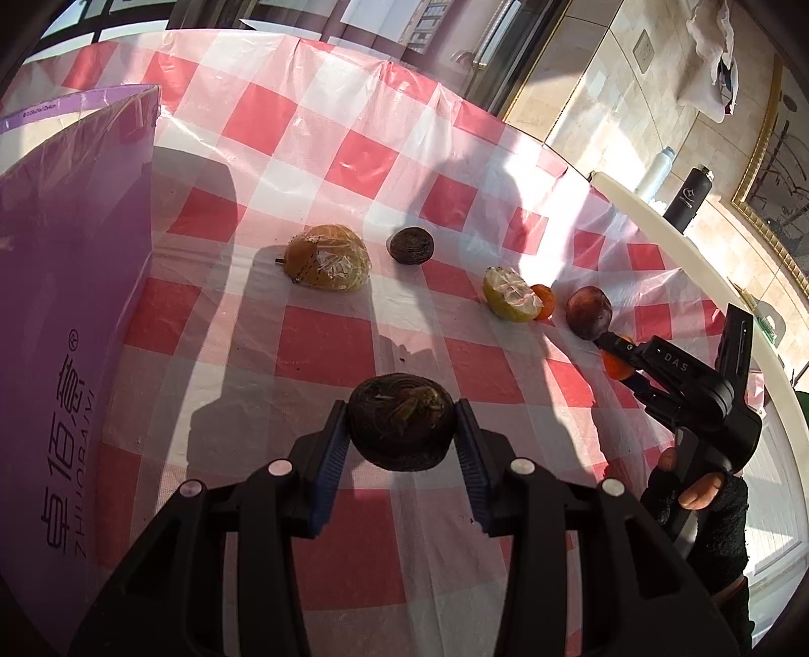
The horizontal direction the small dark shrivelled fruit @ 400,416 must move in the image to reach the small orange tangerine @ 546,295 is right.
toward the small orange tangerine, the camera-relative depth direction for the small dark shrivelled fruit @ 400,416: farther
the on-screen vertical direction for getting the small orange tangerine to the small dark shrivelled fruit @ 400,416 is down
